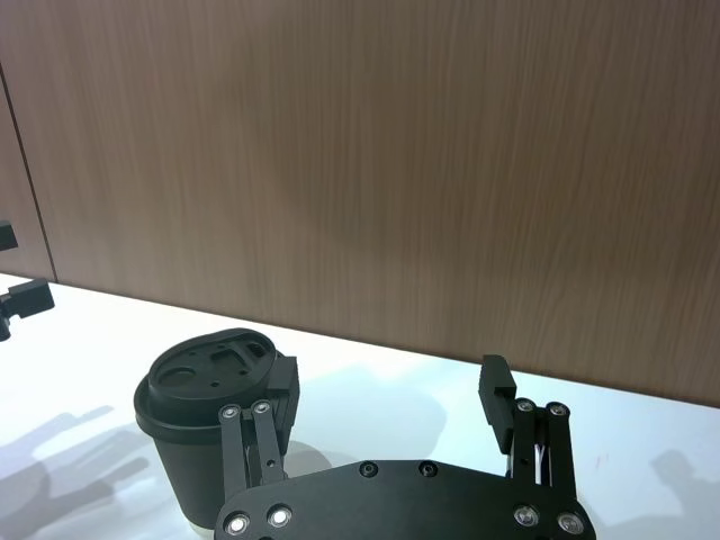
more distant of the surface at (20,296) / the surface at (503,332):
surface at (503,332)
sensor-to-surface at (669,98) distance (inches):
12.5
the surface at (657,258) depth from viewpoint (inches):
14.1
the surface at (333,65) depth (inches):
15.2
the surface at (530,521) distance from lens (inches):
3.9
